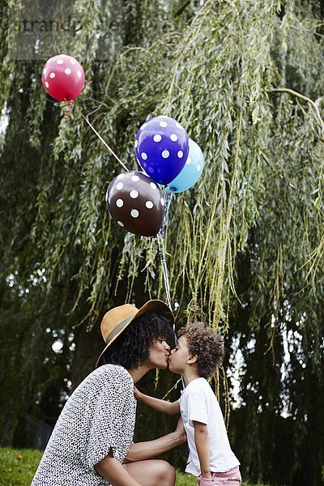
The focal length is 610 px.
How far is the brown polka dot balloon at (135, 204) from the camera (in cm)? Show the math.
Endpoints: (136, 171), (136, 235)
Actual span: about 29.1 cm
Span in pixels = 235 - 171 = 64 px
Depth = focal length * actual span / span in pixels = 610 * 29.1 / 64 = 277.4 cm
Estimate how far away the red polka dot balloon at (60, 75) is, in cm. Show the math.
Endpoints: (63, 54), (63, 102)
Actual span: about 27.1 cm
Span in pixels = 102 - 54 = 48 px
Depth = focal length * actual span / span in pixels = 610 * 27.1 / 48 = 344.4 cm
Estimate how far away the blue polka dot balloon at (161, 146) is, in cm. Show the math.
Endpoints: (161, 115), (161, 185)
Actual span: about 33.0 cm
Span in pixels = 185 - 115 = 70 px
Depth = focal length * actual span / span in pixels = 610 * 33.0 / 70 = 287.6 cm
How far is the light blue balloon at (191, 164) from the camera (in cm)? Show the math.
Endpoints: (196, 142), (172, 193)
Actual span: about 28.5 cm
Span in pixels = sqrt((196 - 172)^2 + (193 - 142)^2) = 56 px
Depth = focal length * actual span / span in pixels = 610 * 28.5 / 56 = 310.4 cm
